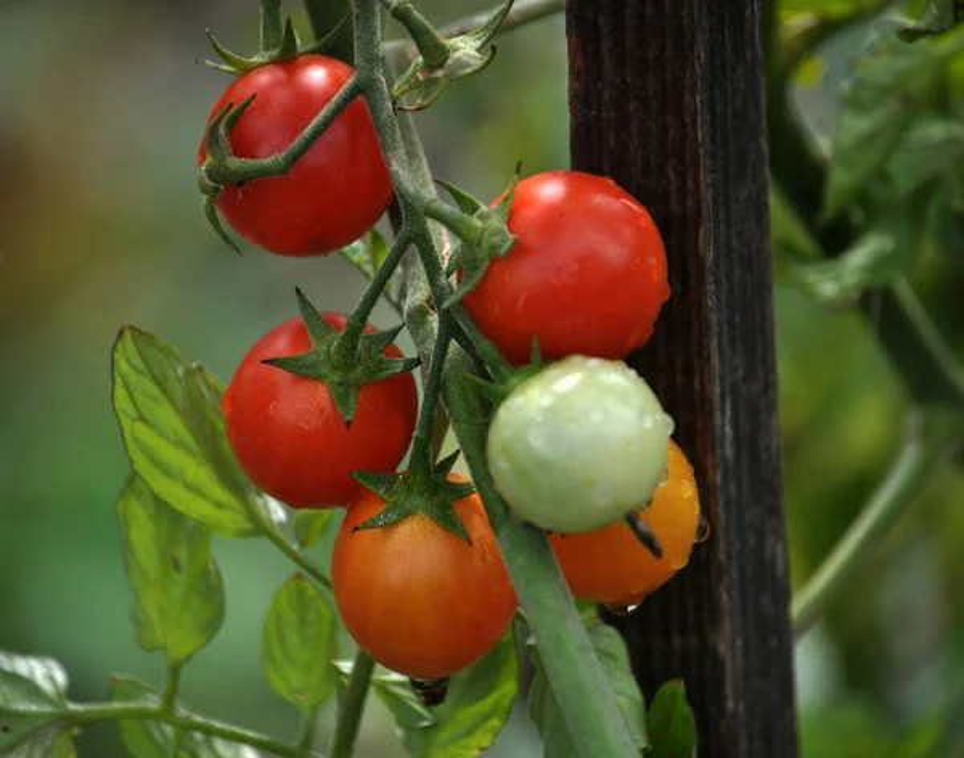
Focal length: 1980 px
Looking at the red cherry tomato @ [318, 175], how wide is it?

30 millimetres

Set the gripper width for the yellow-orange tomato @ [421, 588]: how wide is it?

29 millimetres

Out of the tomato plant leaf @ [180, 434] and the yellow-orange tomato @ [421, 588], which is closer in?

the yellow-orange tomato

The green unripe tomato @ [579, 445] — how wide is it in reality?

24 millimetres

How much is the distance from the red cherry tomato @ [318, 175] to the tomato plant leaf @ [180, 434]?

62 millimetres

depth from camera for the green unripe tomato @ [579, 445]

256 millimetres

